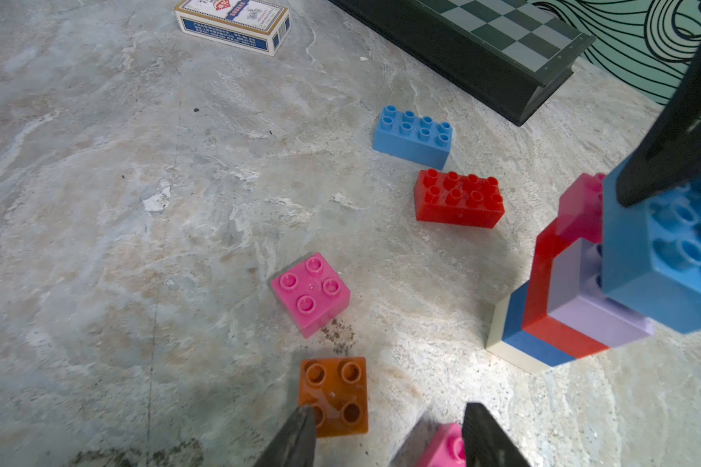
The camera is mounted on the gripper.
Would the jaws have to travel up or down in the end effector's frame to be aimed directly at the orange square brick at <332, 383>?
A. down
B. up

A

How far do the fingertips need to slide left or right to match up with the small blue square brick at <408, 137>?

right by 1.7 cm

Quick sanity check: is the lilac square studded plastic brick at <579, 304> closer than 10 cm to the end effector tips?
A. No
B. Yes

B

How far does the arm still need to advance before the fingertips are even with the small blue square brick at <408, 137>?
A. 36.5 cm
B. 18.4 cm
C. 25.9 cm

B

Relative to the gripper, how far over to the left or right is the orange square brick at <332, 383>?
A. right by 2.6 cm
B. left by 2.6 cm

B

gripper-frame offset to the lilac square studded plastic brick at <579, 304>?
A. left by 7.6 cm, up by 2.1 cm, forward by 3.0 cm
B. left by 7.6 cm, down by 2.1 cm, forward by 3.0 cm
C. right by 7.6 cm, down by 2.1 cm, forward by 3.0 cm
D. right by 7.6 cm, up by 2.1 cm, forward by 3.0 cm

D

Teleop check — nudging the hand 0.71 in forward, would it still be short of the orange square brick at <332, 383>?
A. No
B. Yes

B

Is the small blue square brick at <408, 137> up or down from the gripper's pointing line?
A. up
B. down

A

